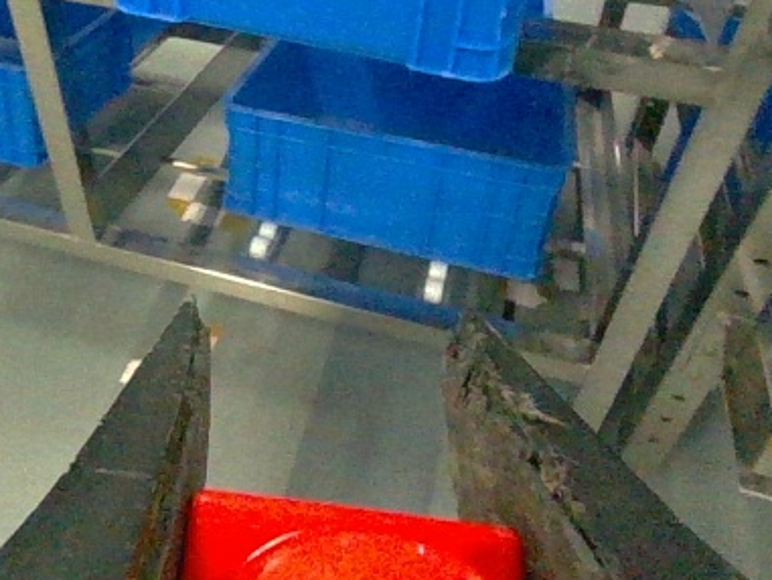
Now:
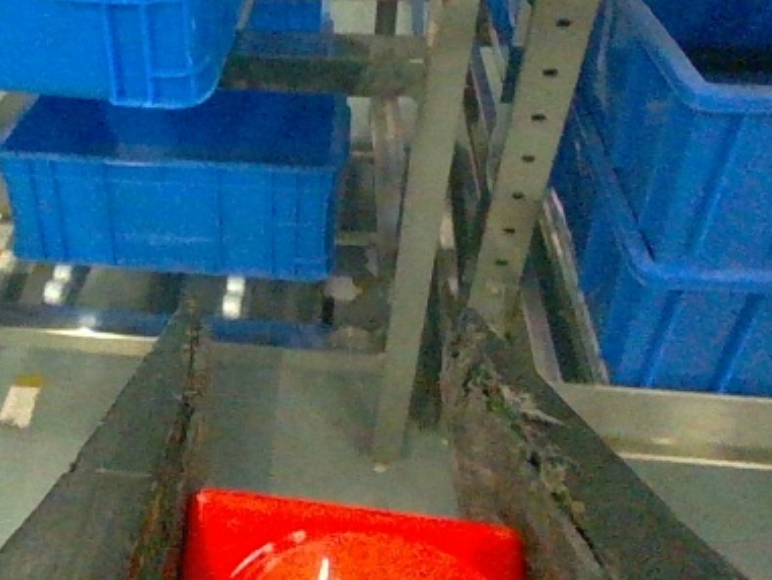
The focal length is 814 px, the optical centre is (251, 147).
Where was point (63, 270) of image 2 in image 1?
[269, 228]
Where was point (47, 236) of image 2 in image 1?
[259, 193]
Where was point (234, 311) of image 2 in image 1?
[435, 295]
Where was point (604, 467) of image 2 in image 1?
on the gripper
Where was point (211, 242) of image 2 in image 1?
[422, 224]
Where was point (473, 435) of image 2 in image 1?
on the gripper
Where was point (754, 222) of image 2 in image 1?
out of view
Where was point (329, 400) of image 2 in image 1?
hidden
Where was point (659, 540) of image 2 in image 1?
on the gripper
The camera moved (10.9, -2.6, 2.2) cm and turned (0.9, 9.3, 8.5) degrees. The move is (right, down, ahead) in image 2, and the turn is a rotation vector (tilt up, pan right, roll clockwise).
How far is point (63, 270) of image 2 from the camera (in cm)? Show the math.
Match in image 1: (269, 228)
Lens distortion: small
Corrected for the turn = (269, 228) rotated by (-0.9, -9.3, -8.5) degrees = (149, 248)
Parallax in x = 149 - 63 = 86 px
Pixels from centre = 149 - 251 = -102 px
Depth = (focal length * move right - pixels from centre * move ahead) / parallax = (814 * 10.9 - (-102) * 2.2) / 86 = (8872.6 - (-224.4)) / 86 = 9097 / 86 = 105.8 cm
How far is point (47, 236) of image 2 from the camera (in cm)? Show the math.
Match in image 1: (259, 193)
Lens distortion: small
Corrected for the turn = (259, 193) rotated by (-0.9, -9.3, -8.5) degrees = (134, 215)
Parallax in x = 134 - 47 = 87 px
Pixels from centre = 134 - 251 = -117 px
Depth = (focal length * move right - pixels from centre * move ahead) / parallax = (814 * 10.9 - (-117) * 2.2) / 87 = (8872.6 - (-257.4)) / 87 = 9130 / 87 = 104.9 cm
